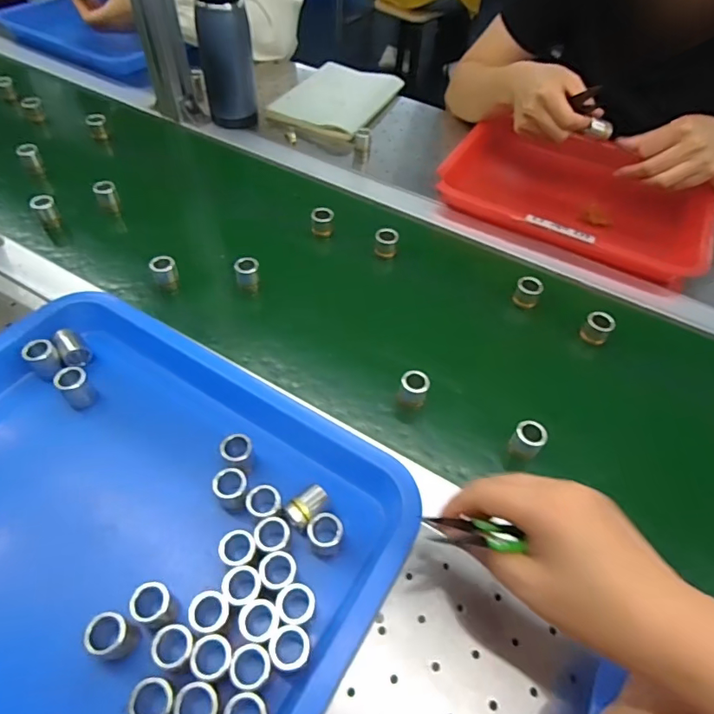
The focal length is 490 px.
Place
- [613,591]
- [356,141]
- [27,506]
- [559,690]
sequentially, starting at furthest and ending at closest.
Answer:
[356,141]
[27,506]
[559,690]
[613,591]

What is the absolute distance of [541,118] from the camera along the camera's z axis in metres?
0.542

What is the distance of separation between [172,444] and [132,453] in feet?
0.131

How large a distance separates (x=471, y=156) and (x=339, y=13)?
7.453 ft

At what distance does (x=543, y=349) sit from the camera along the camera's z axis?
51.6 centimetres

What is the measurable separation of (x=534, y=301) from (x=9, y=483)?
1.760 feet

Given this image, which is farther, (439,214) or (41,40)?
(41,40)

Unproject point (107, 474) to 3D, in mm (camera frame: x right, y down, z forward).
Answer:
(-253, 119, 492)

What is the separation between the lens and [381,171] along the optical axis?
666mm

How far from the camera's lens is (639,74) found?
62.4 centimetres

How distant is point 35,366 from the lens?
0.416 meters

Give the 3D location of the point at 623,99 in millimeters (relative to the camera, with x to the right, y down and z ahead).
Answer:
(360, -348, 656)

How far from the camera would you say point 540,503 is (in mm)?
243

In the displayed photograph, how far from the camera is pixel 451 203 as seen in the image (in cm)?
58.8

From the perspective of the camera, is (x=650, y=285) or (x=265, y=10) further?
(x=265, y=10)

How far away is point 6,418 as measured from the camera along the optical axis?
0.424 metres

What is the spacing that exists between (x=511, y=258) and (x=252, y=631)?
0.446 meters

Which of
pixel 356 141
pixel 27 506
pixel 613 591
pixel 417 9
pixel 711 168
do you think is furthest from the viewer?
pixel 417 9

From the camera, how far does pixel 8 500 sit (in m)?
0.436

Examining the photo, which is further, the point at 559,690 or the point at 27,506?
the point at 27,506

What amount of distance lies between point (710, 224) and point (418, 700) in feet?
1.911

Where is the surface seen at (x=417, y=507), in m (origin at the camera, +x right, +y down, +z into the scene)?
(0.042, 0.105, 0.339)

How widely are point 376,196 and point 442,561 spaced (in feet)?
1.472
